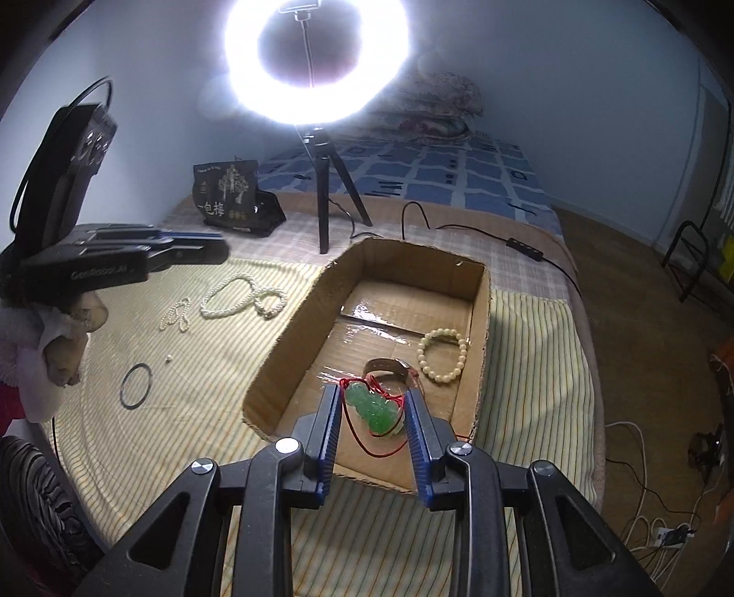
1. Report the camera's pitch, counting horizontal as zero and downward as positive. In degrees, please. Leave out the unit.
44
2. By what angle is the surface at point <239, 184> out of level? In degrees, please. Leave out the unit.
71
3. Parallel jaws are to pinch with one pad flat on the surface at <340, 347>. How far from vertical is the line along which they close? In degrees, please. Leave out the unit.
1
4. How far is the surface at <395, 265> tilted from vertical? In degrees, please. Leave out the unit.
9
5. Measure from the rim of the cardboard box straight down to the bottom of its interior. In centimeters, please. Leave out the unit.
5
